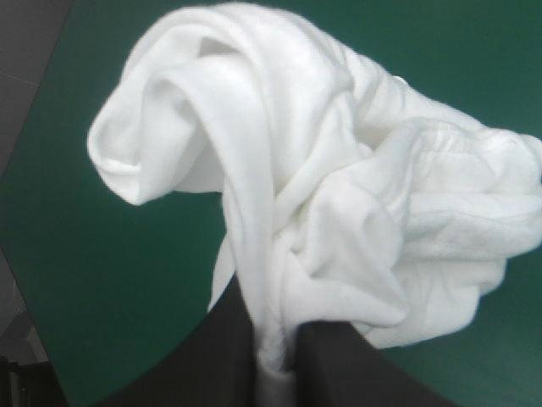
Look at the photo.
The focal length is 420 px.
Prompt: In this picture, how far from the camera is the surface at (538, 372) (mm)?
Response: 207 mm

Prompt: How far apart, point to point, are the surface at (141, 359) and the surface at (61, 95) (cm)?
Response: 37.5 cm

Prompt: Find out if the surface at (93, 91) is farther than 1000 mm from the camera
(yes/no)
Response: no

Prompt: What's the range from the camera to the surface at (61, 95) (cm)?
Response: 57.5 cm

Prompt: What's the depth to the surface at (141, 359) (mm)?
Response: 394 mm

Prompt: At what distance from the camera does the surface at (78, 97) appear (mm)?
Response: 543 mm

